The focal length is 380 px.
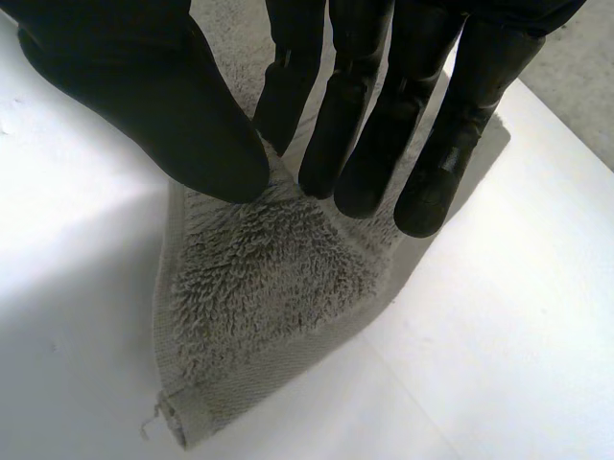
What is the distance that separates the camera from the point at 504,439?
0.22m

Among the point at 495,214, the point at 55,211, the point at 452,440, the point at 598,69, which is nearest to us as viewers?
the point at 55,211

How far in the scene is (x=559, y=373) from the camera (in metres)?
0.27

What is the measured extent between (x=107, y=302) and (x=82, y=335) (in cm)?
1.4

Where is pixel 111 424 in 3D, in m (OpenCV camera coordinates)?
(-0.067, 0.069, 0.132)

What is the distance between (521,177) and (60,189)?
420 mm

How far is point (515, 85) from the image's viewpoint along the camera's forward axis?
53.2 centimetres

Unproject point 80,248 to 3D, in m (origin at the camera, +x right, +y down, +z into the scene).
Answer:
(-0.088, 0.009, 0.148)

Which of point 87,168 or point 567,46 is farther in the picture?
point 567,46

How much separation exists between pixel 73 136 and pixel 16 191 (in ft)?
0.11

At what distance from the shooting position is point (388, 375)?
0.20 meters

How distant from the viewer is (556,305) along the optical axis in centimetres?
30.3

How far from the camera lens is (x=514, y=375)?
0.25 m

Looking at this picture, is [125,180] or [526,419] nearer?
[125,180]

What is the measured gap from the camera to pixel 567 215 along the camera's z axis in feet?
1.33

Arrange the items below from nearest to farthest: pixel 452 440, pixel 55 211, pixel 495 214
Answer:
pixel 55 211, pixel 452 440, pixel 495 214

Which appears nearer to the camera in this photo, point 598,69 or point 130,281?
point 130,281

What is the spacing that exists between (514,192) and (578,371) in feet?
0.58

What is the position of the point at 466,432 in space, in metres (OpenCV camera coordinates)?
(0.093, 0.117, 0.213)

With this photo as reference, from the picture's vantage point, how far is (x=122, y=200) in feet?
0.53

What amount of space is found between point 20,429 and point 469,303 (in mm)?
250

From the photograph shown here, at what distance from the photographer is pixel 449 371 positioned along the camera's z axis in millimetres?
225

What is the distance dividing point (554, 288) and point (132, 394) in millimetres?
323
